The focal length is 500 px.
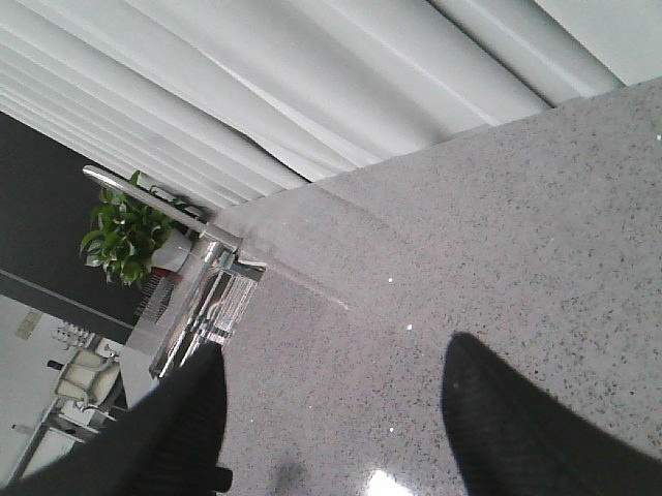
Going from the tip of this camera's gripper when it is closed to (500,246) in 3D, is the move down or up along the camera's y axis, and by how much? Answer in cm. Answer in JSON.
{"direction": "up", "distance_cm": 2.4}

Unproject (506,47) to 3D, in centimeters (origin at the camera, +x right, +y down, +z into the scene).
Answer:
(14.7, -16.4, 43.9)

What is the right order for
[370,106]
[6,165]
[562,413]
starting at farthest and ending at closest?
[6,165] > [370,106] > [562,413]

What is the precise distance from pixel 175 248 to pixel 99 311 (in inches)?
18.30

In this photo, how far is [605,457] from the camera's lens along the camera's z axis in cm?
6.7

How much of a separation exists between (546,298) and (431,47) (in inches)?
9.76

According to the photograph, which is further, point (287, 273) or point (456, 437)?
point (287, 273)

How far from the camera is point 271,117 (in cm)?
77.4

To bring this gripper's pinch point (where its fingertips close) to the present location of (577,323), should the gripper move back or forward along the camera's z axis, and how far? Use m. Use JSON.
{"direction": "forward", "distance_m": 0.217}

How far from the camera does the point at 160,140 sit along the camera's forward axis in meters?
1.226

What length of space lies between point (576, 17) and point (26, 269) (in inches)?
76.25

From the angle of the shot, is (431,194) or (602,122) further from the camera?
(431,194)

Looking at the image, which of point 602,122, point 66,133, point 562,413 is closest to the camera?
point 562,413

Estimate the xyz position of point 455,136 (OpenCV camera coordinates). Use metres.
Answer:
(0.146, -0.121, 0.614)

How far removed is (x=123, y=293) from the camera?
1.891 metres

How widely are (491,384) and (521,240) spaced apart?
0.352 m

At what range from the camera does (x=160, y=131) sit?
109.3cm

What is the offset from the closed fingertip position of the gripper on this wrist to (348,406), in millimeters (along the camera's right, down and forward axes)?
(12, 136, 385)

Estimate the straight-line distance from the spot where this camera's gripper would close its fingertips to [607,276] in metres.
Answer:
0.280

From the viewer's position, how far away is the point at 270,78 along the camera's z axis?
64.1 centimetres

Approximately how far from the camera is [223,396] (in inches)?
4.30

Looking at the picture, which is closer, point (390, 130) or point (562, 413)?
point (562, 413)

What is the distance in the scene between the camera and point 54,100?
4.042 feet

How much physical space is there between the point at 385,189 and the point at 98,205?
4.823ft

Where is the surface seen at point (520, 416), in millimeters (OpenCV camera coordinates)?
(29, 28, 79)

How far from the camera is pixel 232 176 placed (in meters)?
1.210

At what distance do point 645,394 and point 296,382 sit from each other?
416 mm
